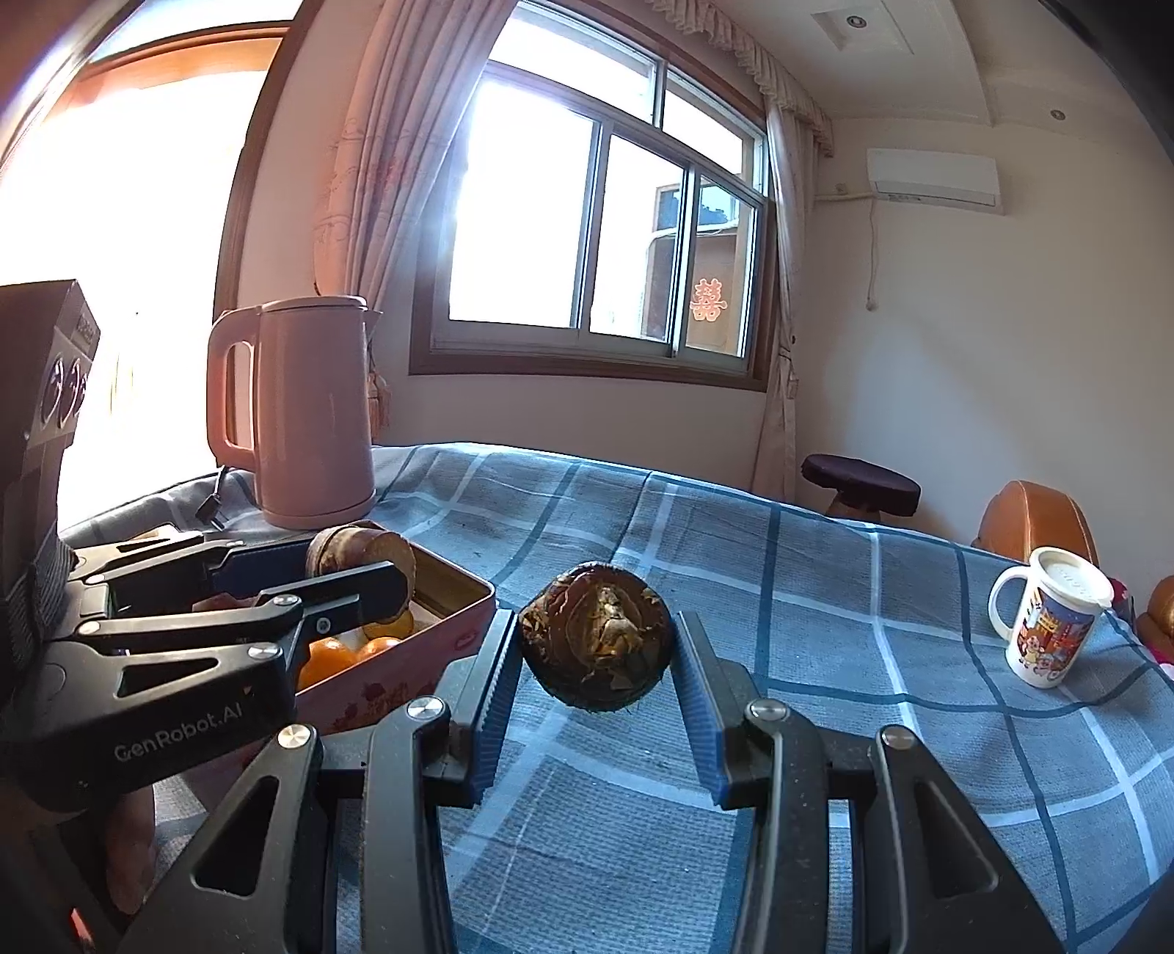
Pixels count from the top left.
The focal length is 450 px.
In this photo, of the tin and the dark brown shrivelled round fruit, the one closer to the camera is the dark brown shrivelled round fruit.
To fit around the dark brown shrivelled round fruit, the fingers should spread four centimetres.
